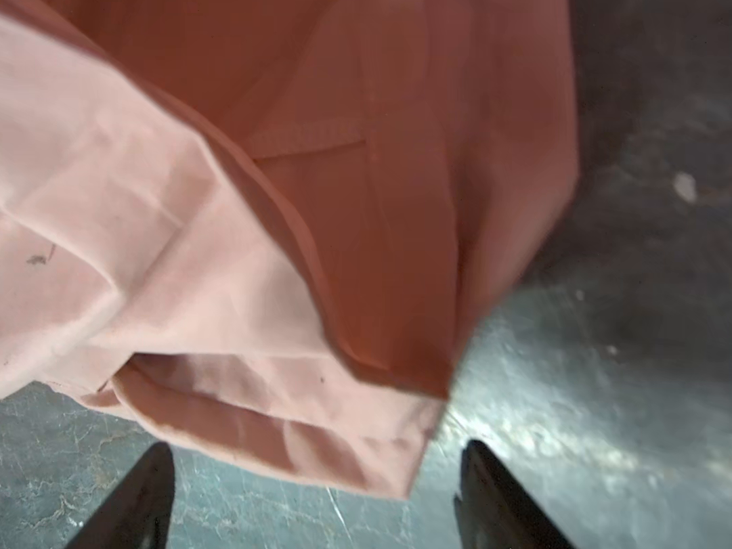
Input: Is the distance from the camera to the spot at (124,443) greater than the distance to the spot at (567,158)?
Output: Yep
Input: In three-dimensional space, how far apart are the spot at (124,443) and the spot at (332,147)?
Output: About 18.1 cm.
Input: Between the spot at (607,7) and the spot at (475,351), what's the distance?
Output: About 8.9 cm apart.
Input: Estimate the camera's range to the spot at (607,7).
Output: Its depth is about 10.8 cm.
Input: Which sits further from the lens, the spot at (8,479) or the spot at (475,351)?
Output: Probably the spot at (8,479).
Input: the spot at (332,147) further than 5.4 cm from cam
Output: Yep
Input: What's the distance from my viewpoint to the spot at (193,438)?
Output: It's 14.2 cm away.
